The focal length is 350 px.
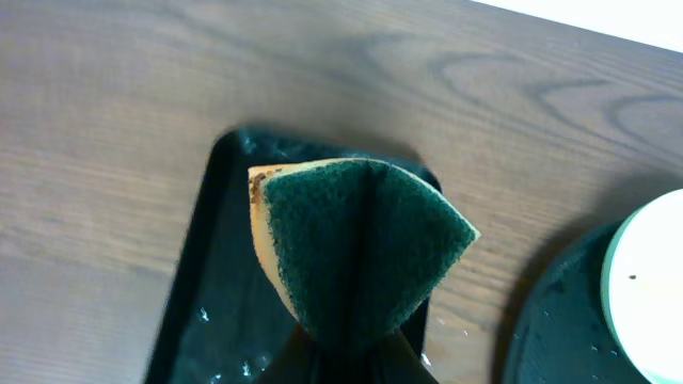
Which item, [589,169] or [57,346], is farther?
[589,169]

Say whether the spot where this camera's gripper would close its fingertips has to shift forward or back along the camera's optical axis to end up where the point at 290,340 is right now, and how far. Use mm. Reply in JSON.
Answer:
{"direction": "back", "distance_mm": 28}

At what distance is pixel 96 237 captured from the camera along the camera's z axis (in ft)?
0.914

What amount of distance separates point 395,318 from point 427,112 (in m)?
0.306

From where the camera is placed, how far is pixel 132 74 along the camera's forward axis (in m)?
0.316

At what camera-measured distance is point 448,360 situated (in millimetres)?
294

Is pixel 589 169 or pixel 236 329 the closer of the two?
pixel 236 329

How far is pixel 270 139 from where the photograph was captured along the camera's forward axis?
31.8 centimetres

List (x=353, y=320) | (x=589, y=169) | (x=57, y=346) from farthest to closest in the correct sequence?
(x=589, y=169) → (x=57, y=346) → (x=353, y=320)

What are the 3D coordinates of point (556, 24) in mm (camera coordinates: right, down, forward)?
(248, -197, 400)

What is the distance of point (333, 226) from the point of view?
0.243 feet

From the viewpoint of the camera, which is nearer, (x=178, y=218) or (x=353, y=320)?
(x=353, y=320)

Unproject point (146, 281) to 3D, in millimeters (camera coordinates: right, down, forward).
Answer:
(-158, 71, 276)

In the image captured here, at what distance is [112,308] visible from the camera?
0.879 feet

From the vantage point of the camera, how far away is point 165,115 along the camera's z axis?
0.311 m

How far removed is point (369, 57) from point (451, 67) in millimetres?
89

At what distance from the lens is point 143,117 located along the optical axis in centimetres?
30.8

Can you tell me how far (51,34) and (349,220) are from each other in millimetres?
391

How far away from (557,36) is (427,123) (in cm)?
20.3

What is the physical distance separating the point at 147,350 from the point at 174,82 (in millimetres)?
231

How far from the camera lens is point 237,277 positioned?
285 millimetres

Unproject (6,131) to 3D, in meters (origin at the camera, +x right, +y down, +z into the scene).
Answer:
(-0.283, -0.051, 0.289)

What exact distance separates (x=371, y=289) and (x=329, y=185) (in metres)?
0.024

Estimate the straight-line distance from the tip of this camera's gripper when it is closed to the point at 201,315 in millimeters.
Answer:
221

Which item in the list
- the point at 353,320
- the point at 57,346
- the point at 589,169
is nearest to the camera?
the point at 353,320

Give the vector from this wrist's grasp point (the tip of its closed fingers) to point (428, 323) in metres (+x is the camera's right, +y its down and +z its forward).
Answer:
(0.074, 0.080, 0.204)

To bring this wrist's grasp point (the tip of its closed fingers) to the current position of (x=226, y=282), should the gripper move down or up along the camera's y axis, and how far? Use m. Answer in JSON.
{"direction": "down", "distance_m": 0.039}
